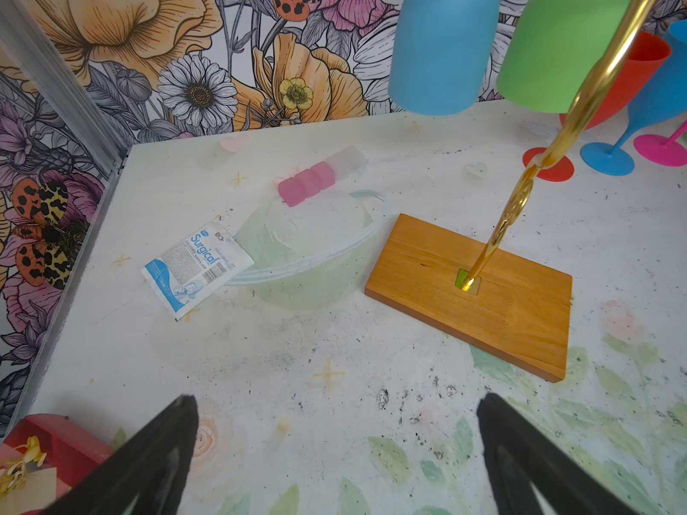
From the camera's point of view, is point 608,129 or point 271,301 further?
point 608,129

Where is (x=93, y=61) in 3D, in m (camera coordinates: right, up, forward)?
(-0.387, 0.285, 0.435)

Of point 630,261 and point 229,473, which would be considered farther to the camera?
point 630,261

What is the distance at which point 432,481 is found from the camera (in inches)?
10.41

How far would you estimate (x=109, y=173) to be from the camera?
536 mm

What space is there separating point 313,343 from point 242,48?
44.3 cm

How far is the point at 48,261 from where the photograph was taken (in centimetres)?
40.4

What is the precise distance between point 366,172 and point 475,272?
238 millimetres

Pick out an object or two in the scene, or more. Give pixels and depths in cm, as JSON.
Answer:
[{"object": "surgical packet", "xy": [197, 267], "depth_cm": 37.8}]

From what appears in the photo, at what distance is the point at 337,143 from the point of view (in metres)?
0.511

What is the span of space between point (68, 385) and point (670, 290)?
27.37 inches

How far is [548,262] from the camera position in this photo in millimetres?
378

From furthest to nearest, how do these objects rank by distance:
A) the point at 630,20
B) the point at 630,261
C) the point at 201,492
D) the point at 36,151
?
the point at 36,151 → the point at 630,261 → the point at 201,492 → the point at 630,20

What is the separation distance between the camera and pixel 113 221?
1.413 ft

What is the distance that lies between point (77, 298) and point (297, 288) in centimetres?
28.0

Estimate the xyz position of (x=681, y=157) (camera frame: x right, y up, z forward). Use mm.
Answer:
(545, 151, 468)

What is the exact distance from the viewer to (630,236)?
1.293ft

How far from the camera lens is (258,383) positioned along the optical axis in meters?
0.310
